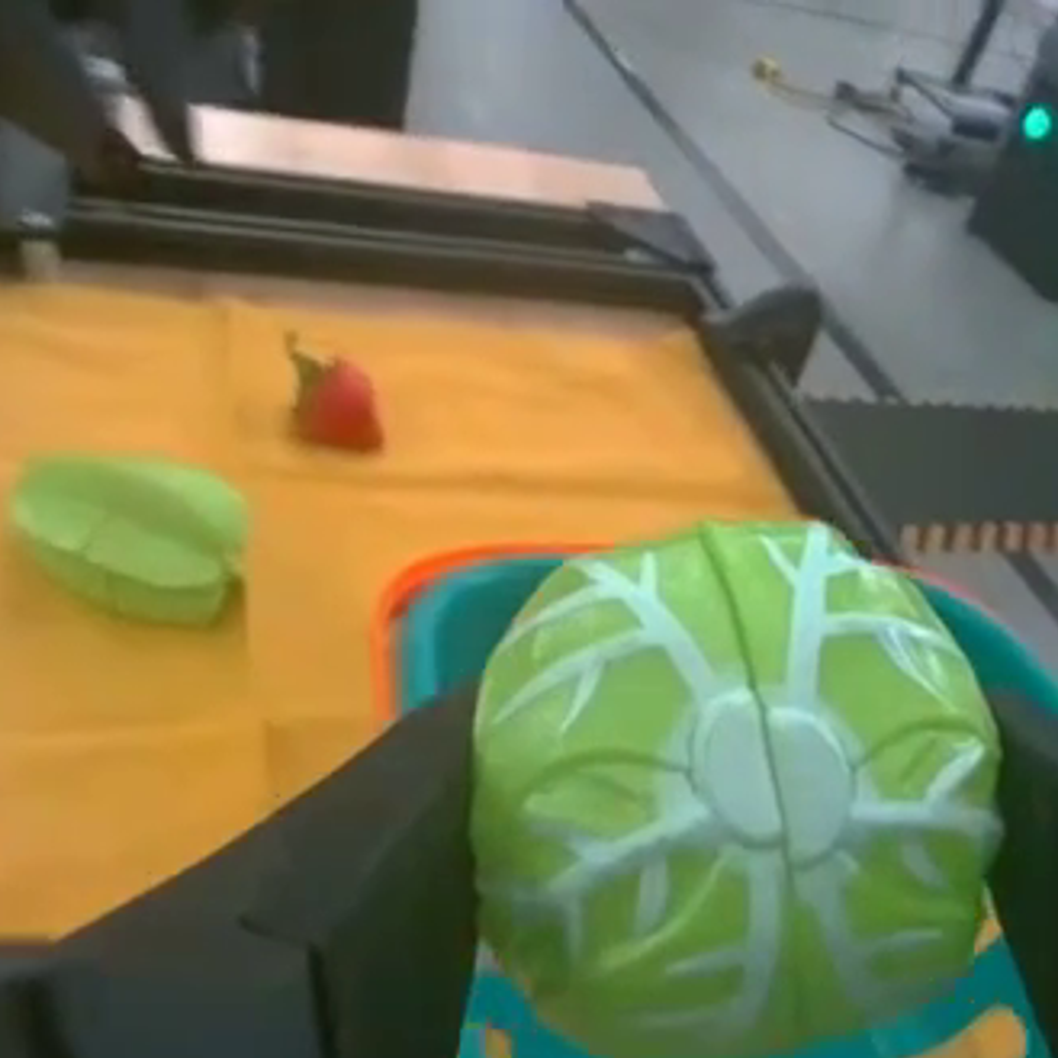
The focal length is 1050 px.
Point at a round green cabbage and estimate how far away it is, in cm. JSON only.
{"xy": [738, 824], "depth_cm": 8.2}
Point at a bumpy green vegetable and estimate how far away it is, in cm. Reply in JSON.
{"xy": [133, 525], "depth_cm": 30.5}
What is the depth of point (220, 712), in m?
0.301
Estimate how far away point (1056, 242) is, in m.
3.002
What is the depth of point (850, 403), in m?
2.250
